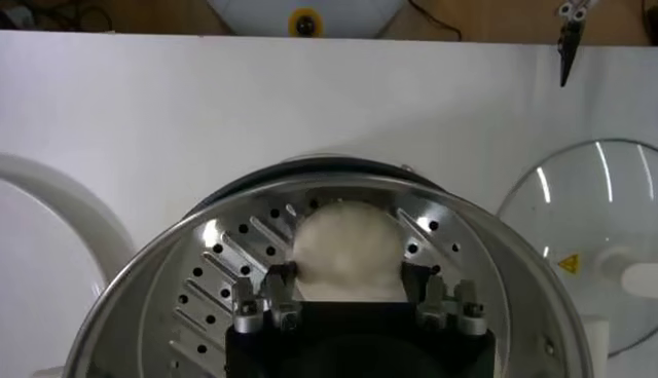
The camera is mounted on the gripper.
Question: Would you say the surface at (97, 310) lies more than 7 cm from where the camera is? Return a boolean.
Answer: true

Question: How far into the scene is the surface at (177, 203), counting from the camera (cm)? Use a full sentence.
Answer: Looking through the camera, the surface at (177, 203) is about 37.7 cm away.

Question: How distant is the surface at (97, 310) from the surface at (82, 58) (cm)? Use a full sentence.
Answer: A straight line from the surface at (82, 58) to the surface at (97, 310) would be 29.8 cm long.

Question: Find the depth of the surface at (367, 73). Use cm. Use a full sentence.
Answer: Judging by eye, the surface at (367, 73) is 37.4 cm from the camera.

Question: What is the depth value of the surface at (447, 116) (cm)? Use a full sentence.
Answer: The surface at (447, 116) is at a depth of 38.9 cm.

